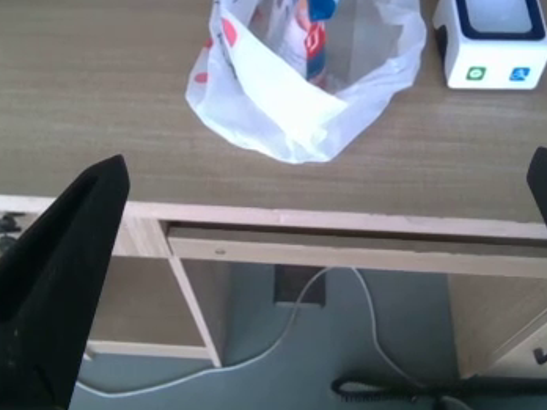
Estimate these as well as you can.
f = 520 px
Input: Depth to the point at (527,288), please. Report lengths in centimetres.
Output: About 75 centimetres
Input: What's farther from the viewpoint: the point at (409,327) or the point at (367,205)?
Output: The point at (409,327)
Input: What distance is the point at (310,407) from the camera at? Report lengths in centimetres.
Output: About 101 centimetres
Input: How far away does the point at (453,129) sit from the point where this was shot? Report lengths in centimetres.
Output: About 50 centimetres
Input: how far apart the point at (367,205) and the point at (404,376)
Report lengths in centimetres.
Output: About 71 centimetres
